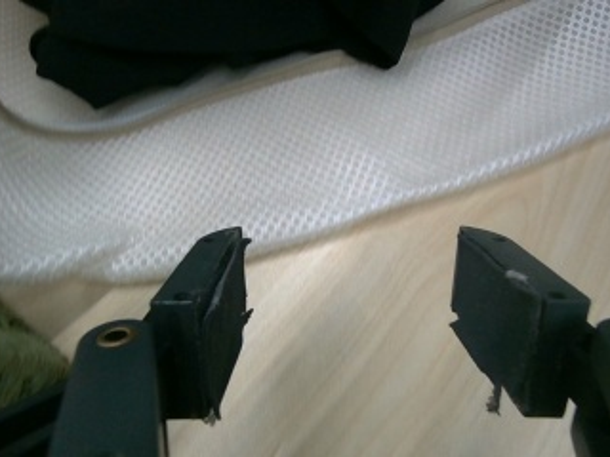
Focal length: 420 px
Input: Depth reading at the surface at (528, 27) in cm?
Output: about 20.0 centimetres
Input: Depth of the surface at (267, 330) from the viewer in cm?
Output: about 14.9 centimetres
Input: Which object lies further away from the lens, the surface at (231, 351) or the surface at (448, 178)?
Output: the surface at (448, 178)
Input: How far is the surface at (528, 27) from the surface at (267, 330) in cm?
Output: about 19.1 centimetres
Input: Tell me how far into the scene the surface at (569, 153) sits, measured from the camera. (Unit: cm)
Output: about 17.4 centimetres
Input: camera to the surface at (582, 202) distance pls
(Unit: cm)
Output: about 16.4 centimetres
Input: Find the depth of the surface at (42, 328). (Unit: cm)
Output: about 15.2 centimetres
